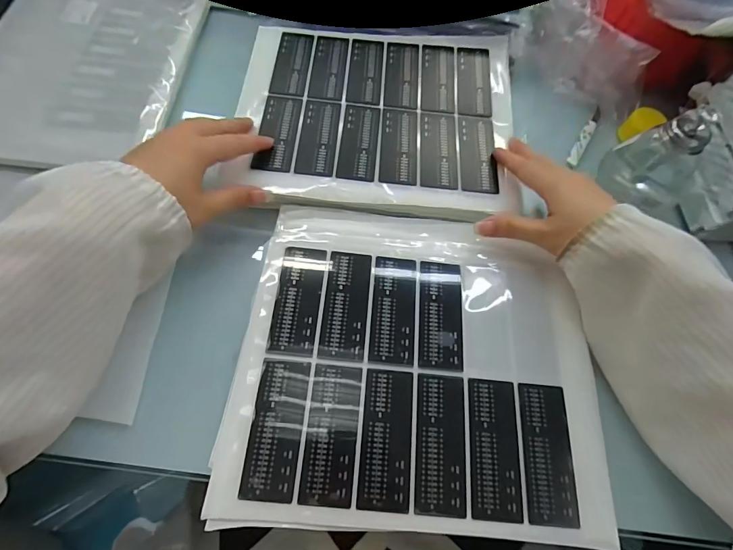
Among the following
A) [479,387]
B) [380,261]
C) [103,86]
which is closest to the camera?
[479,387]

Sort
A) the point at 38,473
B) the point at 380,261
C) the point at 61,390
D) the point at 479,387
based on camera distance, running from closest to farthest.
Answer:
the point at 61,390
the point at 479,387
the point at 380,261
the point at 38,473

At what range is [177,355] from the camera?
1.083 ft

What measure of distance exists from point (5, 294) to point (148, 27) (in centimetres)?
36.8

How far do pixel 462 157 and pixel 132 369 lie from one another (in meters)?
0.338

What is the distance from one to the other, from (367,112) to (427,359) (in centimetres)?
25.1

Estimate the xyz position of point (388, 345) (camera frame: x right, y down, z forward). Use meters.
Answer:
(0.017, 0.055, 0.312)

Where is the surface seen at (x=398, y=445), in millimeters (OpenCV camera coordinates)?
(22, 120, 282)

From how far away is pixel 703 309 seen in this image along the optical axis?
0.253m

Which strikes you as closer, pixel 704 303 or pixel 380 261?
pixel 704 303

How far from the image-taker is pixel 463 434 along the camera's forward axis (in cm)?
28.8

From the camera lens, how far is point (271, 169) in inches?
14.16

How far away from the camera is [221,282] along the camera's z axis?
0.363m

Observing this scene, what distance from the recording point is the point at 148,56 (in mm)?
428

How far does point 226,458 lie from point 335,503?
7.9cm

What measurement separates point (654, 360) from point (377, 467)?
0.683ft

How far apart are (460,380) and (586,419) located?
97 mm

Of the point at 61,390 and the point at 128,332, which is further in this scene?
the point at 128,332

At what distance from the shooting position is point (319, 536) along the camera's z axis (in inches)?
13.52

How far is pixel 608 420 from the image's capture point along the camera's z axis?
12.66 inches

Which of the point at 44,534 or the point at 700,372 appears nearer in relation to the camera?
the point at 700,372

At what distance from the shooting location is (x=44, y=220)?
227mm

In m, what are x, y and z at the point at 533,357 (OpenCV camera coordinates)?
(0.133, 0.065, 0.318)
